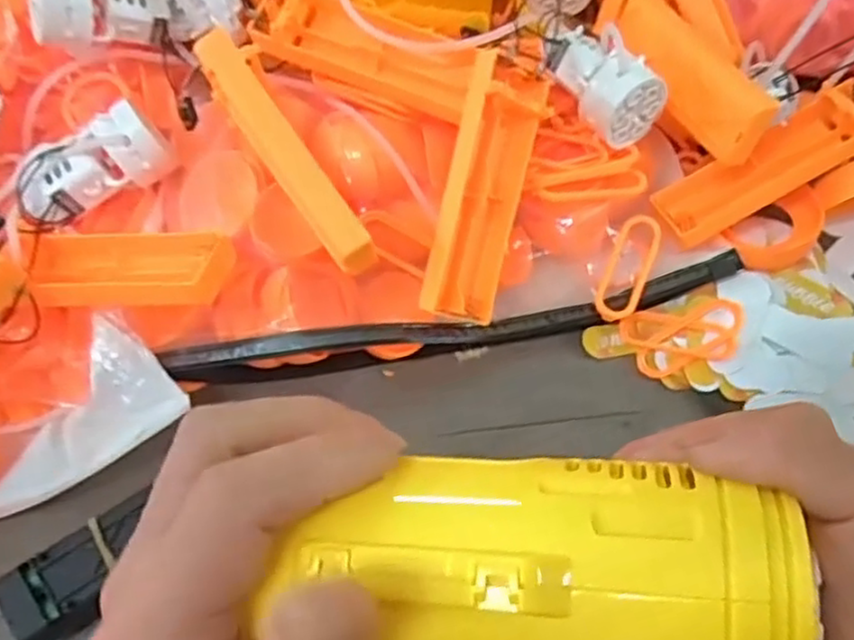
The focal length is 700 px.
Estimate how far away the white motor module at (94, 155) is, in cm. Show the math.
Edges: (18, 210), (156, 130)
Actual size ~ 7.2 cm
Size in the image = sqrt((156 - 18)**2 + (210 - 130)**2) = 160 px
Distance from the camera = focal length * actual size / size in the image = 700 * 7.2 / 160 = 31.5 cm
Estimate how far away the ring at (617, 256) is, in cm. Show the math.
Edges: (647, 215), (607, 322)
Actual size ~ 5.6 cm
Size in the image = sqrt((647 - 607)**2 + (322 - 215)**2) = 114 px
Distance from the camera = focal length * actual size / size in the image = 700 * 5.6 / 114 = 34.4 cm
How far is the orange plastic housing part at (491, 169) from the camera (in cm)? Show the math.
Edges: (493, 48), (431, 314)
Actual size ~ 12.1 cm
Size in the image = sqrt((493 - 431)**2 + (314 - 48)**2) = 273 px
Distance from the camera = focal length * actual size / size in the image = 700 * 12.1 / 273 = 31.0 cm
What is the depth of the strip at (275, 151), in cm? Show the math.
Edges: (202, 37), (365, 269)
Actual size ~ 11.9 cm
Size in the image = sqrt((365 - 202)**2 + (269 - 37)**2) = 284 px
Distance from the camera = focal length * actual size / size in the image = 700 * 11.9 / 284 = 29.3 cm
